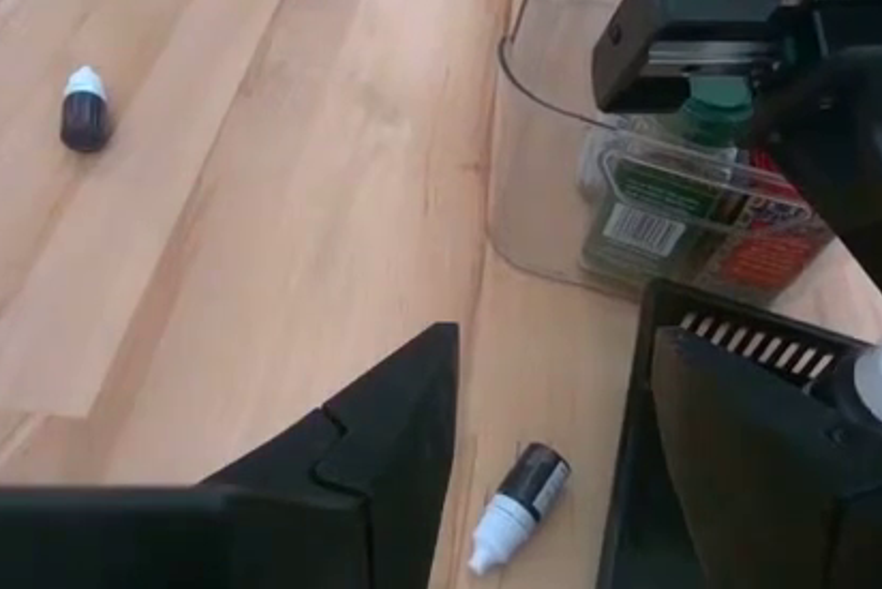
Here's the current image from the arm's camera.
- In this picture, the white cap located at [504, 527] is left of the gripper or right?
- Hmm, left.
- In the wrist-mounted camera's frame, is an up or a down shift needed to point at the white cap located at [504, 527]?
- Camera frame says down.
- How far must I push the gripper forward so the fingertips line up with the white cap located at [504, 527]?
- About 94mm, forward only.
